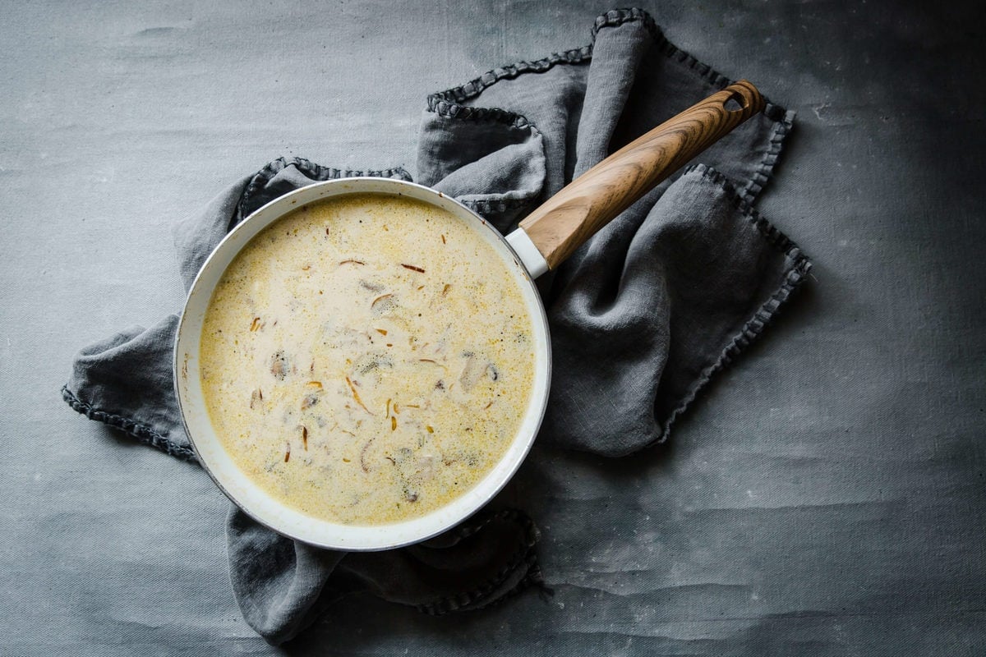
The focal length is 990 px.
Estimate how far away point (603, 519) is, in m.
0.606
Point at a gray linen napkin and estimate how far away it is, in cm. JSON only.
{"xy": [595, 300], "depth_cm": 59.2}
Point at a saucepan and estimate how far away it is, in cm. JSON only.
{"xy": [521, 266], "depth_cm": 52.3}
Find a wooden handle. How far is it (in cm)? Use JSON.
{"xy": [635, 172], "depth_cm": 53.4}
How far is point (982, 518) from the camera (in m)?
0.605
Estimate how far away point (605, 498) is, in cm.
60.7
